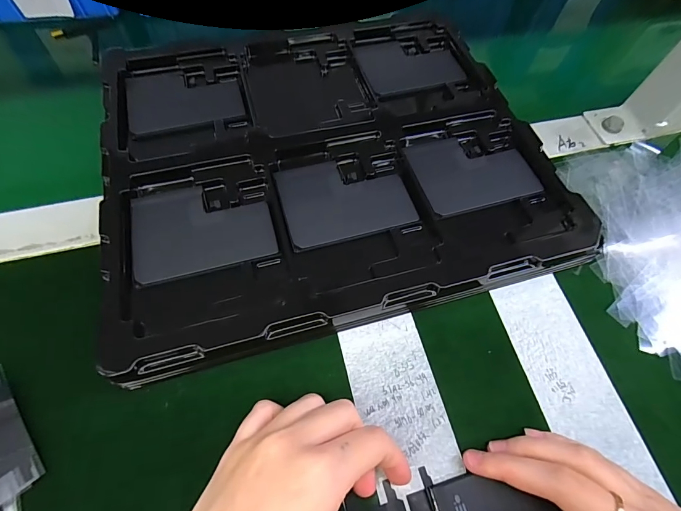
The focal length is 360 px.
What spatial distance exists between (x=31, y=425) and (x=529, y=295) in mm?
317

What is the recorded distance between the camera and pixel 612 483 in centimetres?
17.3

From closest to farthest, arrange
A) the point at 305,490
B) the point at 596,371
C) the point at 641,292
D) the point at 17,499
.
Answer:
the point at 305,490
the point at 17,499
the point at 596,371
the point at 641,292

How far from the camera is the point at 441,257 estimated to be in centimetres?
23.2

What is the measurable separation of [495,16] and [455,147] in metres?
0.325

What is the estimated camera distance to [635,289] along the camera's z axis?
0.836ft

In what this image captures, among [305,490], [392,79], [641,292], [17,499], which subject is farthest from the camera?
[392,79]

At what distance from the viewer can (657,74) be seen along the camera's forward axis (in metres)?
0.306

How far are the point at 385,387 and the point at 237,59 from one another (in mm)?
301

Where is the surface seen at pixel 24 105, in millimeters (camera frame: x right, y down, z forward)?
(-1085, -515, 1235)

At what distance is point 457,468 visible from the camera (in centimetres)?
20.2

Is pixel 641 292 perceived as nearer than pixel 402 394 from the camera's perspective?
No

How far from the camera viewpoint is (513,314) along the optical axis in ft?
0.800

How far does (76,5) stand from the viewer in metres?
0.370

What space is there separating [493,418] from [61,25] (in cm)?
52.4

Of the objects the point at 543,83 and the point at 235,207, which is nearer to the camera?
the point at 235,207

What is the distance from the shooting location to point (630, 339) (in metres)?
0.241

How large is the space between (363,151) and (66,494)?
0.910ft

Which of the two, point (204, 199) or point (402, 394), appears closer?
point (402, 394)

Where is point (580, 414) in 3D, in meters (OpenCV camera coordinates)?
(0.145, 0.096, 0.218)

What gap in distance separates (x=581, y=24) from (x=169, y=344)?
2.116 feet

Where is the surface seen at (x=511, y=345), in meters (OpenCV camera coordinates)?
(0.111, 0.059, 0.235)

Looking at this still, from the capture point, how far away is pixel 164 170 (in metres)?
0.264
